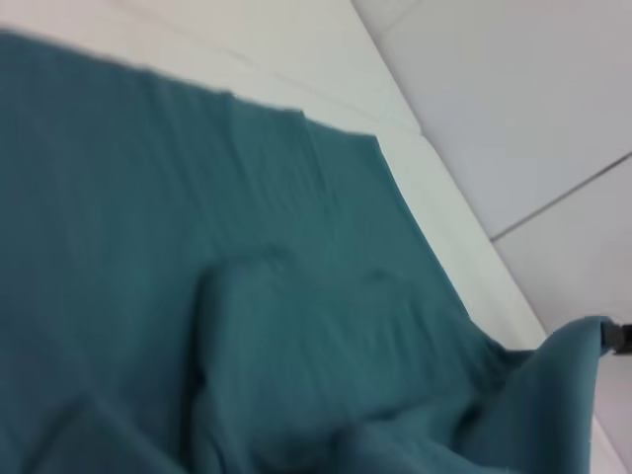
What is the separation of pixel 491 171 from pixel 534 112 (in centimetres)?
10.2

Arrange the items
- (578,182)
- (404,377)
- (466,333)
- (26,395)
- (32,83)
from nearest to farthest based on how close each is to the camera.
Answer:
(26,395) → (32,83) → (404,377) → (466,333) → (578,182)

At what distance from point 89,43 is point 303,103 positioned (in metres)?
0.27

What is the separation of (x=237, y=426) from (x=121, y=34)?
28.1cm

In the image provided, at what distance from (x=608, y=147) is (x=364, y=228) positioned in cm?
45.3

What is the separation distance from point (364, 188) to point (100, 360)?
1.290 feet

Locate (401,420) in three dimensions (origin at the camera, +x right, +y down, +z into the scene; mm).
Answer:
(63, 124, 418)

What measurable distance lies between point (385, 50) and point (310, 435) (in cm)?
79.1

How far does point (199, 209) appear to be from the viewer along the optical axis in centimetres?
38.1

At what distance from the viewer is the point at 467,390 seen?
1.741 feet

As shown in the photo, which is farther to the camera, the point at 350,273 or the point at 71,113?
the point at 350,273

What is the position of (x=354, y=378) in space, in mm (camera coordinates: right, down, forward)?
(30, 95, 414)

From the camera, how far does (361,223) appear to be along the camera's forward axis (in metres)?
0.56

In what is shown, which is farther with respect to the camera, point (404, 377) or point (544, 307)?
point (544, 307)

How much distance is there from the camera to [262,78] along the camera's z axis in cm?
57.0

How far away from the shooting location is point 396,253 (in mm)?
584

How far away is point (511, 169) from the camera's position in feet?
2.92

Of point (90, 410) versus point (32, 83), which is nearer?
point (90, 410)

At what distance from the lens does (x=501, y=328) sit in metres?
0.71

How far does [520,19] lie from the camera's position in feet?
2.90

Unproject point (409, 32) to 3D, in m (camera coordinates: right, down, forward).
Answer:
(0.161, -0.338, 0.979)

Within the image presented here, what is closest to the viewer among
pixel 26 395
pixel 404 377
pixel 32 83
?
pixel 26 395

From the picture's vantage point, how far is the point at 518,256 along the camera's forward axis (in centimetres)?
88.3
